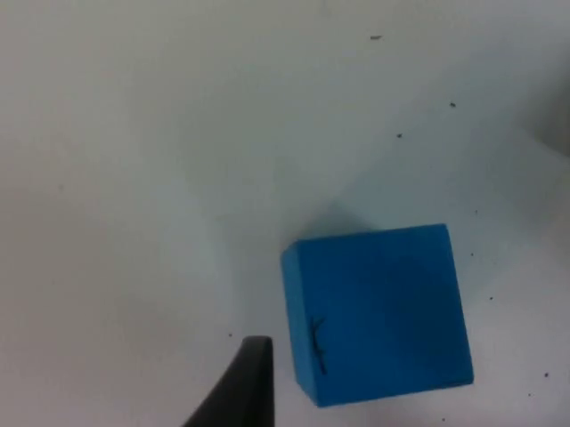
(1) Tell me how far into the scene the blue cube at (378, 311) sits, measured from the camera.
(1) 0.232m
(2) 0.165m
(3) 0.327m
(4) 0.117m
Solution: 2
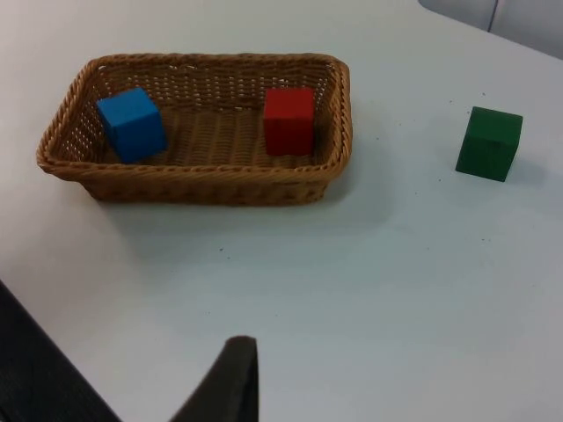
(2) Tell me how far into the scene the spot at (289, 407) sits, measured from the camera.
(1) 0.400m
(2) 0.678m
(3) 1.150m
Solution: 1
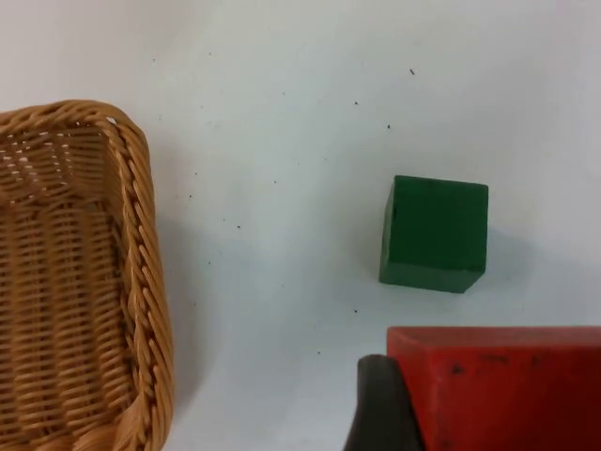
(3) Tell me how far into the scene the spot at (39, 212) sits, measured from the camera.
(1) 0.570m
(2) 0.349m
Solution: 2
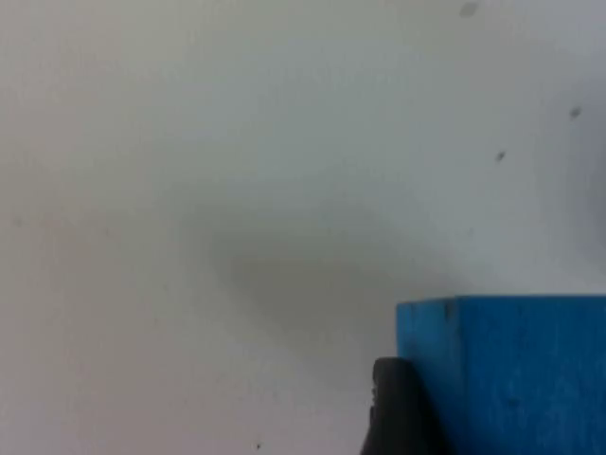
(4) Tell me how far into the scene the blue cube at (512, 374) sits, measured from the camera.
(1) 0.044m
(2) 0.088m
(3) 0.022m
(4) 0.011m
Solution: 2
